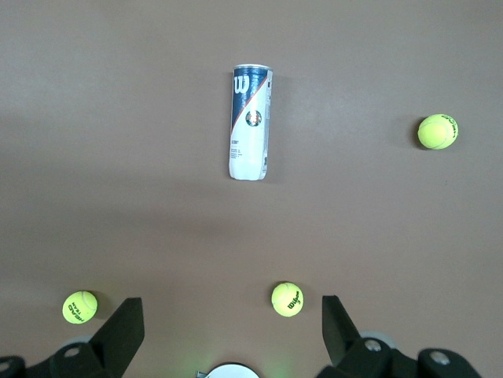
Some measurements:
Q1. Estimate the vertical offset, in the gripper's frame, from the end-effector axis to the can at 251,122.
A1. 0.137 m up

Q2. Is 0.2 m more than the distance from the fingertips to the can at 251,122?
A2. no

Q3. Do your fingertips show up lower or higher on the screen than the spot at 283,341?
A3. higher

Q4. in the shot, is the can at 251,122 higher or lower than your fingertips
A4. higher

